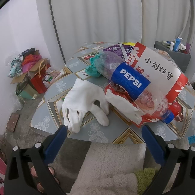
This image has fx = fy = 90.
Looking at this photo, would you say the Pepsi bottle seen at <131, 81> is nearer to the camera than the white glove seen at <85, 102>? Answer in JSON.
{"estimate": true}
From where this photo was taken, how far away is the red snack bag seen at <160, 70>? Give it in centimeters. Answer in JSON.
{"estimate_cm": 18.0}
So is pixel <76, 150> further from the camera than 30 cm, would you say? Answer in JSON.
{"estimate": true}
Looking at this photo, what's the depth of pixel <45, 145>? Give it in centimeters. Answer in JSON.
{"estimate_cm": 6.4}
What depth would a depth sensor at the camera report for pixel <92, 86>? Give it in centimeters. Answer in JSON.
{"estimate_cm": 26.2}
checking depth order, pixel <125, 80> or pixel <83, 102> nearer the camera? Answer in JSON.
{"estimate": "pixel <125, 80>"}
How far away does pixel <85, 33> sit from the point where this was shot? Give it in centimeters. Answer in JSON.
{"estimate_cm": 101.2}
